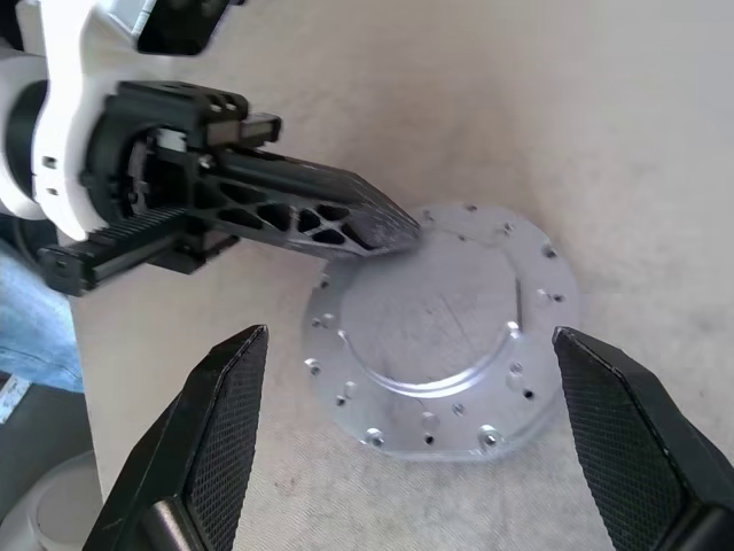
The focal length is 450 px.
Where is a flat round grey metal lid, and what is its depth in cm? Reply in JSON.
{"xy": [443, 333], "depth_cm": 14.6}
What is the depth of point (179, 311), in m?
0.237
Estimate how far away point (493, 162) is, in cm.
20.8
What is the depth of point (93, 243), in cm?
12.0
